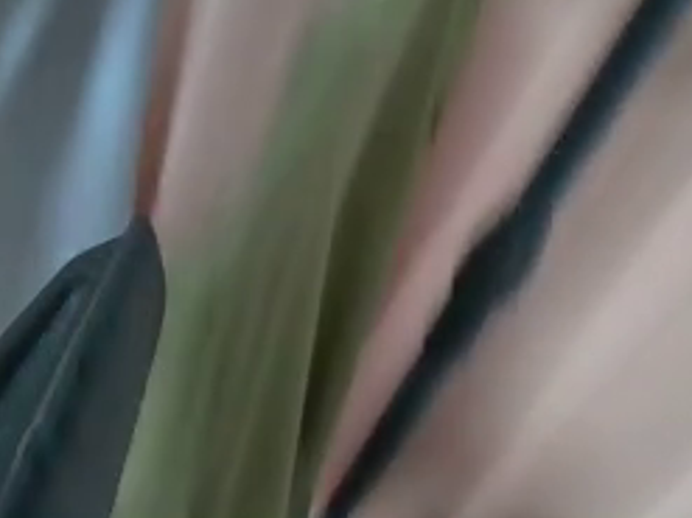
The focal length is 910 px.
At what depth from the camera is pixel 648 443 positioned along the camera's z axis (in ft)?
2.941

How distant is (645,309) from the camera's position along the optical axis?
30.28 inches

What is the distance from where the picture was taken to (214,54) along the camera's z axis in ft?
2.178

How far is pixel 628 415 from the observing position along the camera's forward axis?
87.4 cm

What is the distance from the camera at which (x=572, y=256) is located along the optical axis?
744 millimetres

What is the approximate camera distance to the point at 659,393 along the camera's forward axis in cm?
84.2

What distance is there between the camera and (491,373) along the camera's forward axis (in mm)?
869

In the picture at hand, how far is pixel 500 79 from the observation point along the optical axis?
64.3 cm
